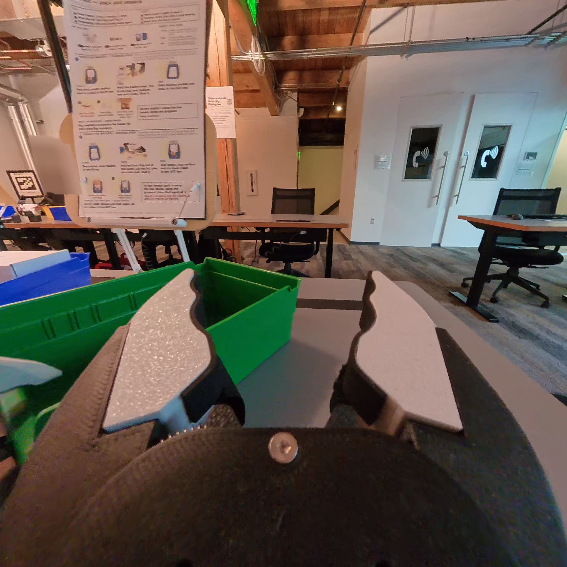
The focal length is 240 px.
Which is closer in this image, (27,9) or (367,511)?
(367,511)

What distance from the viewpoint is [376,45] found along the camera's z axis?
3.359 m

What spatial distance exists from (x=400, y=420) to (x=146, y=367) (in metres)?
0.071

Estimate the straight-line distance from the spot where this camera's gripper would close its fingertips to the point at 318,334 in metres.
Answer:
0.270

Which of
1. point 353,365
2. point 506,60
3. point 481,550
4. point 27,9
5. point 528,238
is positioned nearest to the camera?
point 481,550

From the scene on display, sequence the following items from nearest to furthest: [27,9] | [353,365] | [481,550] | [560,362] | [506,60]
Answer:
1. [481,550]
2. [353,365]
3. [560,362]
4. [27,9]
5. [506,60]

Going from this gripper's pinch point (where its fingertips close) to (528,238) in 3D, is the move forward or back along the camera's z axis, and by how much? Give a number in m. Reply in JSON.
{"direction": "forward", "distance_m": 1.539}

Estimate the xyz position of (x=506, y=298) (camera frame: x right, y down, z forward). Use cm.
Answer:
(213.7, 14.5, 227.5)

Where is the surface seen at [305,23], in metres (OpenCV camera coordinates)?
(0.354, -4.125, 3.778)

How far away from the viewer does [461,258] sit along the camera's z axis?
12.153 feet

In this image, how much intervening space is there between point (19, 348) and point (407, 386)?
0.380 metres

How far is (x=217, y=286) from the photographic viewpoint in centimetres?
44.5

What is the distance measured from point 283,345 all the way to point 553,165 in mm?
5980

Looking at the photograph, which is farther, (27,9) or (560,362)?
(27,9)

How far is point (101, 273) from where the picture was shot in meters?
0.669

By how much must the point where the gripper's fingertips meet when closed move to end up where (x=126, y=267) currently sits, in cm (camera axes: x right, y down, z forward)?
(-156.9, -15.6, 223.8)

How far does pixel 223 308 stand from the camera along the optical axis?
1.475ft

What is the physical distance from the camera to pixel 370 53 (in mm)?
3468

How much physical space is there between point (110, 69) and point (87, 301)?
0.499 meters

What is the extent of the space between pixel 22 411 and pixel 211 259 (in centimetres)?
29.5

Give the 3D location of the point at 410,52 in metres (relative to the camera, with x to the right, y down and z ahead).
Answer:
(1.836, -3.353, 3.451)

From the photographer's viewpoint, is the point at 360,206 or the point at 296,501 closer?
the point at 296,501

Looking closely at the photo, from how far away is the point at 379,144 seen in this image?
403.2 centimetres

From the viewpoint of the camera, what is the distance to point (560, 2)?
10.318 feet

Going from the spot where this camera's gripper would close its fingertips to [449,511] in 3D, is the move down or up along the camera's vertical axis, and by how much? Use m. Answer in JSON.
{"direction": "down", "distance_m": 0.048}

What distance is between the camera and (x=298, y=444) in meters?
0.051

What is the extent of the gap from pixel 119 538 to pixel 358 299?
52.0 cm
